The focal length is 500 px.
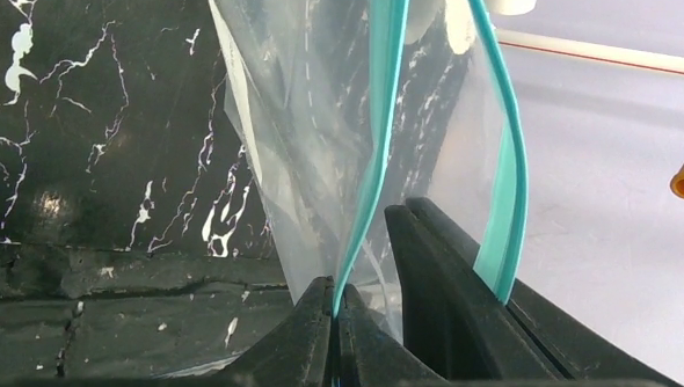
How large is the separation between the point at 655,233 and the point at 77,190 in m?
0.790

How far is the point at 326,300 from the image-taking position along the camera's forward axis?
0.119 metres

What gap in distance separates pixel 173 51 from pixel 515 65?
71.4 cm

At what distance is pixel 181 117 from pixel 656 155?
739 mm

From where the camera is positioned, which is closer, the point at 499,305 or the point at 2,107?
the point at 499,305

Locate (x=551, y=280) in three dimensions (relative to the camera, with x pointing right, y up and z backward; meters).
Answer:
(0.338, -0.142, -0.799)

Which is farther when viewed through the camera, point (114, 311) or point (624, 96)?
point (624, 96)

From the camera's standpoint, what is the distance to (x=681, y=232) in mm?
740

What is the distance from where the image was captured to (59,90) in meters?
0.237

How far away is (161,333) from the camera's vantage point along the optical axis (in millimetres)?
352

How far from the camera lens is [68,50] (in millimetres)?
236

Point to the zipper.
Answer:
(388, 84)

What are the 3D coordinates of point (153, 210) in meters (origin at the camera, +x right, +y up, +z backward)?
(-0.117, -0.011, -0.311)

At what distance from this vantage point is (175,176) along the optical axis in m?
0.320

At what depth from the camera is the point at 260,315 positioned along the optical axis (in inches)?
18.61

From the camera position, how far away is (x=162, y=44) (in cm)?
28.2

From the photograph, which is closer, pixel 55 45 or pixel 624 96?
pixel 55 45

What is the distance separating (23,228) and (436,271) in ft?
0.669
